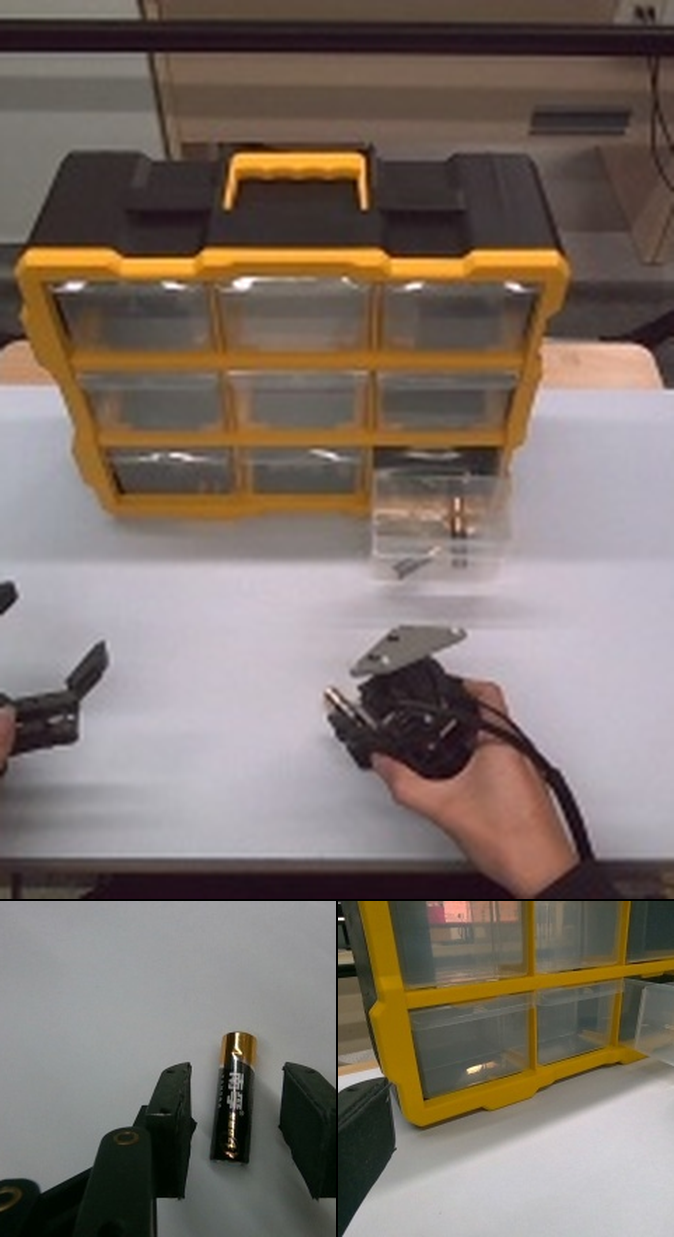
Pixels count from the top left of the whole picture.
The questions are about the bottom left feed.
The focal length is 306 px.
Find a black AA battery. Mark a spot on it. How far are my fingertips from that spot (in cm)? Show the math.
Where the fingertips would meet: at (234, 1086), depth ≈ 11.2 cm
Black AA battery: at (233, 1101), depth ≈ 11.2 cm
Forward = object depth - fingertip depth = 11.2 - 11.2 = 0.0 cm
Right of the fingertips ≈ -0.1 cm
Down from the fingertips ≈ 0.6 cm
Straight-line distance = √(forward² + right² + down²) = √(0.0² + (-0.1)² + 0.6²) = 0.6 cm
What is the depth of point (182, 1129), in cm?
7.9
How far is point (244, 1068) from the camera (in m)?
0.12
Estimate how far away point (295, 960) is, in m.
0.15
